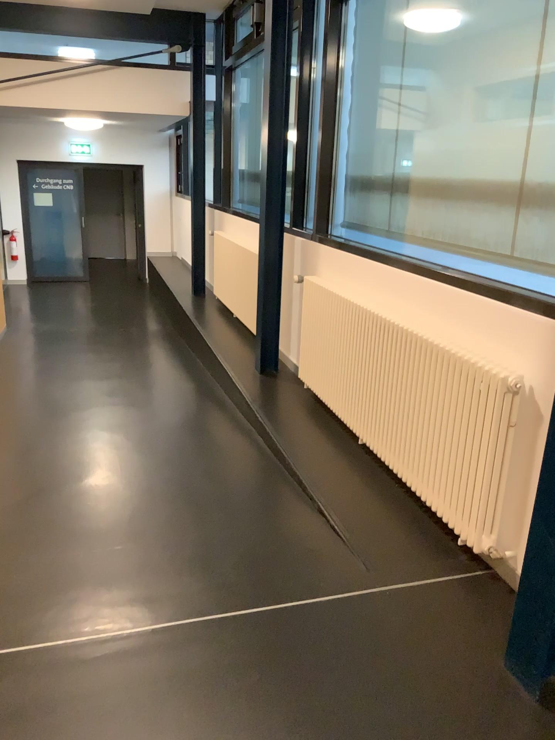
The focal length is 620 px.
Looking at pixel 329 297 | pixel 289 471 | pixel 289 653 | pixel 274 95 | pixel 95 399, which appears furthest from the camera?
pixel 95 399

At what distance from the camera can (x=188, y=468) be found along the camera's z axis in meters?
3.51

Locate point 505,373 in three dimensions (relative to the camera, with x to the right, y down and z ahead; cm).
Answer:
(85, 4, 229)

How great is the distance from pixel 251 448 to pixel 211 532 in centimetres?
109

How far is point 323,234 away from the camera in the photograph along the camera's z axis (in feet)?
14.4

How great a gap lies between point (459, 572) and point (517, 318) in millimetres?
1044

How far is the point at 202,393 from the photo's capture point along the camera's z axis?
4.93 meters

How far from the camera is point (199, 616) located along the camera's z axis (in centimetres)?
219

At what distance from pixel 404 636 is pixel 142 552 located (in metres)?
1.12

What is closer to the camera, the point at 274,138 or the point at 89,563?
the point at 89,563

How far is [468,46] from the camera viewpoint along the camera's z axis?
9.39 ft

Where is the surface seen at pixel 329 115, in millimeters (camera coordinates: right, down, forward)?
(359, -1664, 4168)

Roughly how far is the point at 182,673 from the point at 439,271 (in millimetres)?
2025

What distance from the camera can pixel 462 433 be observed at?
250cm

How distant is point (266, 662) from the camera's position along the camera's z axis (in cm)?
199

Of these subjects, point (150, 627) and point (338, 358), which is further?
point (338, 358)

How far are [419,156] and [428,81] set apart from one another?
1.22 feet

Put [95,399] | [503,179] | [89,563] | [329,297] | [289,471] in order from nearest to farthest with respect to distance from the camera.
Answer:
[89,563], [503,179], [289,471], [329,297], [95,399]

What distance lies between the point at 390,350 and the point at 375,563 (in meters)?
1.05

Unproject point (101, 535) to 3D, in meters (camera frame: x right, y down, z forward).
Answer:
(-0.77, 0.76, 2.73)

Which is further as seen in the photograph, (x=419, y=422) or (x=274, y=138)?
(x=274, y=138)

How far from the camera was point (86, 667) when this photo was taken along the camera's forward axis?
1.94 meters

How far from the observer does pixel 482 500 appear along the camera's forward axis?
2445 mm
